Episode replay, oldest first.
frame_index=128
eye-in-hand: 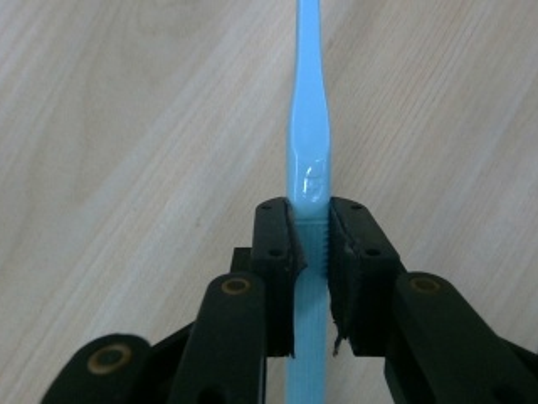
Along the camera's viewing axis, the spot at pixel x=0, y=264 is fifteen centimetres out.
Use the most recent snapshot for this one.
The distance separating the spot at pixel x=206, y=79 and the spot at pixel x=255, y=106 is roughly two centimetres.
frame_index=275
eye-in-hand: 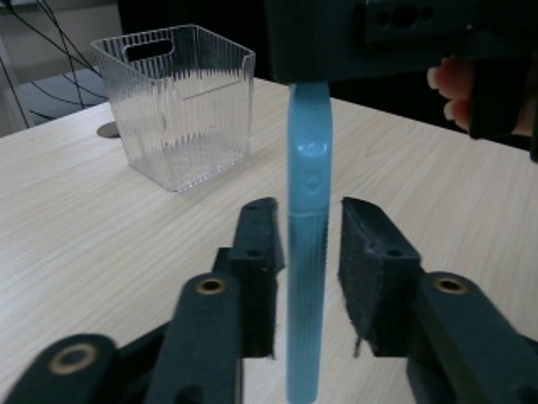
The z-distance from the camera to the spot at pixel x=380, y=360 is twenty-one centimetres.
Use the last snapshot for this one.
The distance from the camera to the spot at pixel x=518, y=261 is twenty-seven centimetres.
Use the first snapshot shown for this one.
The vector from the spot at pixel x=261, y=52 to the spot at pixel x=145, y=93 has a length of five centimetres.
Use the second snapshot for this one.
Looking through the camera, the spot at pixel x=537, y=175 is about thirty-six centimetres away.
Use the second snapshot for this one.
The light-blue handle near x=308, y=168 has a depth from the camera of eight centimetres.
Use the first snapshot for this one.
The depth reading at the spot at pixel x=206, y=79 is fifteen centimetres.
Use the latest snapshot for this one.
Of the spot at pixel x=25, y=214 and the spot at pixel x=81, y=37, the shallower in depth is the spot at pixel x=25, y=214.
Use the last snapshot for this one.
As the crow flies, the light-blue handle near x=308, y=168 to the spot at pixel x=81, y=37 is one hundred sixty-nine centimetres.
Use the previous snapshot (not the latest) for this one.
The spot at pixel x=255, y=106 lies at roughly fifteen centimetres from the camera.
